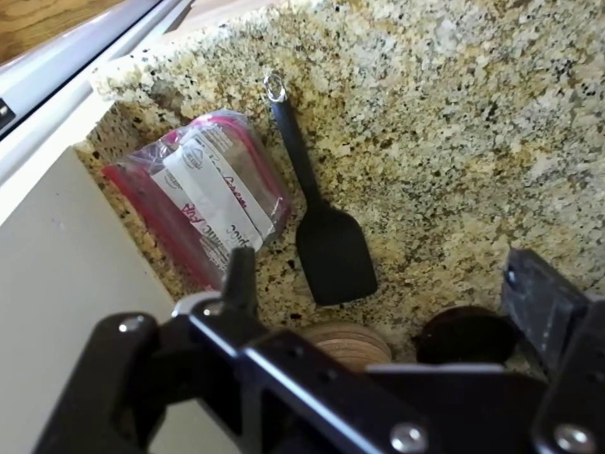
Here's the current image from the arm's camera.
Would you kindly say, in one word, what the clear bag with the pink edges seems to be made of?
Plastic
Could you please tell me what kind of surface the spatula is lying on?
A speckled stone countertop
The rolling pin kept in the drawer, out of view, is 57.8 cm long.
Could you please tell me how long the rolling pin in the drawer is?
57.8 cm
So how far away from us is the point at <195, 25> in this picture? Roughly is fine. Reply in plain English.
The point at <195, 25> has a depth from the camera of 511 mm.
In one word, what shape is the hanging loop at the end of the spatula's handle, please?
Oval
